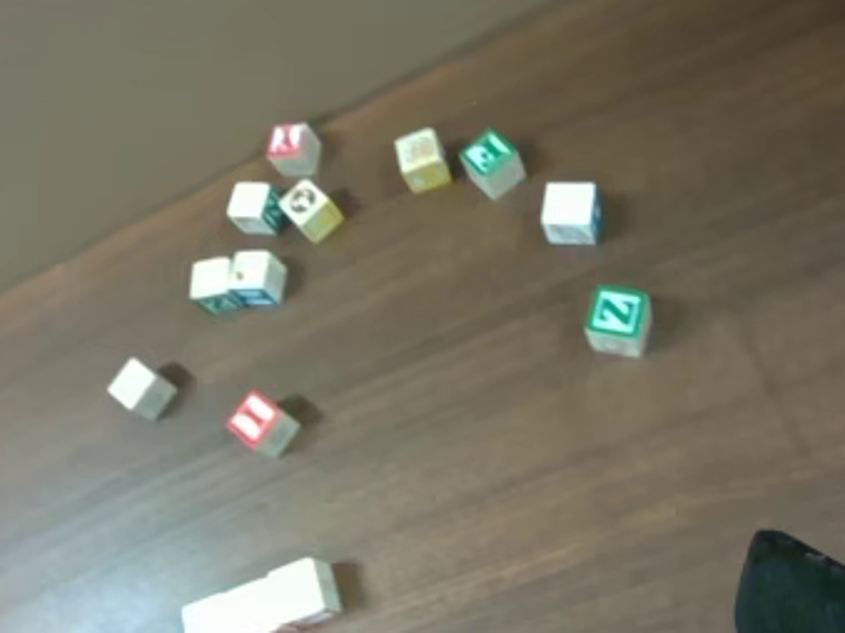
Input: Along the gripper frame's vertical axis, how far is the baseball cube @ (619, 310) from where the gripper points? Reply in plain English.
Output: The up/down move of the end effector in its own frame that lines it up with the baseball cube @ (619, 310) is 0.144 meters down.
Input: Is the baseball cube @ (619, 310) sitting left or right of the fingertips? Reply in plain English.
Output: In this image, the baseball cube @ (619, 310) sits on the gripper's right.
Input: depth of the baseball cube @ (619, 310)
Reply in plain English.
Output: Seen from the camera, the baseball cube @ (619, 310) lies at a depth of 0.470 meters.
